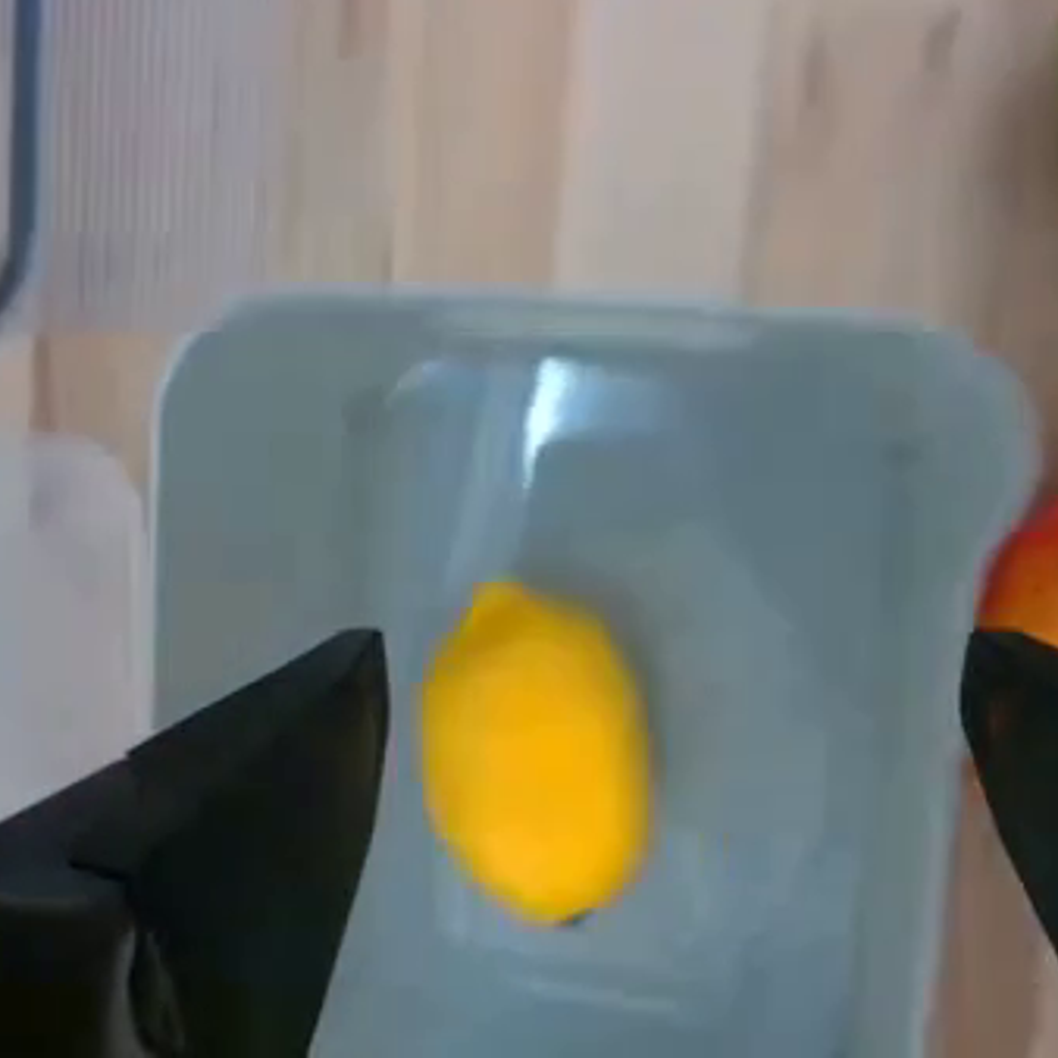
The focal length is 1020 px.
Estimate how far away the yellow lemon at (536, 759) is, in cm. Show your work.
Real span: about 6.7 cm
Opposite edges: (536, 593), (536, 921)
Apparent span = 921 - 593 = 328 px
Distance from the camera = focal length * real span / apparent span = 1020 * 6.7 / 328 = 20.8 cm
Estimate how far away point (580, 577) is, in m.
0.240
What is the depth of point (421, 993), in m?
0.254
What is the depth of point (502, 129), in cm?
23.5
